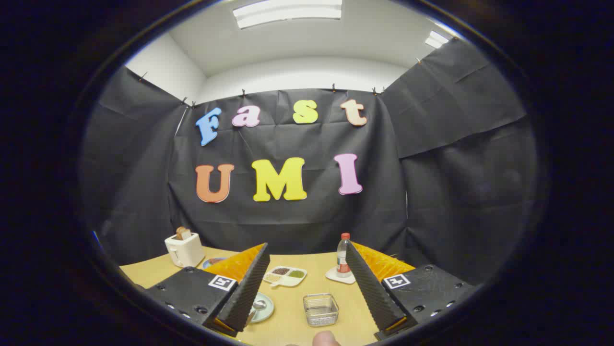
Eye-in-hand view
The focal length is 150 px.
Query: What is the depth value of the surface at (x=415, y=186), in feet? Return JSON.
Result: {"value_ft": 2.8}
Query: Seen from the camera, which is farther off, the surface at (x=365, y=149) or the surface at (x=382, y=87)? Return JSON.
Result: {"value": "surface at (x=382, y=87)"}
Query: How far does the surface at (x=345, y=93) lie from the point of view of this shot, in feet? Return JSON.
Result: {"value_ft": 3.9}
